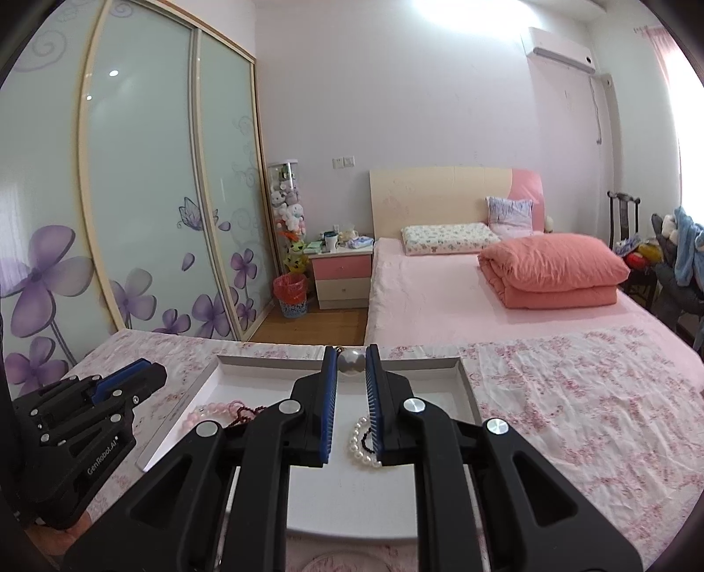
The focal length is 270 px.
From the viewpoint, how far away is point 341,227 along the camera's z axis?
2233mm

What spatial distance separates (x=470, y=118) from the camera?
5.729ft

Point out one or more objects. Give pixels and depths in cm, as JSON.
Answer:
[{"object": "big pearl", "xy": [350, 361], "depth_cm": 12.1}]

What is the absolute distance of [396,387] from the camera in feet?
0.30

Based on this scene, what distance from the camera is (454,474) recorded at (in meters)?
0.05

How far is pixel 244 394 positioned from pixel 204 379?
0.194ft

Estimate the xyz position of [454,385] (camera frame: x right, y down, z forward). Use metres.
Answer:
(0.122, 0.117, 0.289)

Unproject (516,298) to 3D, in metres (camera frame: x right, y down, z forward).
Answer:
(0.690, 0.055, 0.984)

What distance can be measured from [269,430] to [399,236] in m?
2.12

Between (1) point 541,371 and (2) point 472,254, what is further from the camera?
(2) point 472,254

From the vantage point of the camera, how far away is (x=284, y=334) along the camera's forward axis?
6.083 ft

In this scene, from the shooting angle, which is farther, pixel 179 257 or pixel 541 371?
pixel 179 257

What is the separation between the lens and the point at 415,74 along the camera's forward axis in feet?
5.45

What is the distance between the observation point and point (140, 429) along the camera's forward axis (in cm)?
23.8

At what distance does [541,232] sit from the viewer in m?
1.83

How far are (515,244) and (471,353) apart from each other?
100.2 centimetres

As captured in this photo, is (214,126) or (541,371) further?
(214,126)

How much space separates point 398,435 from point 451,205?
2.16m
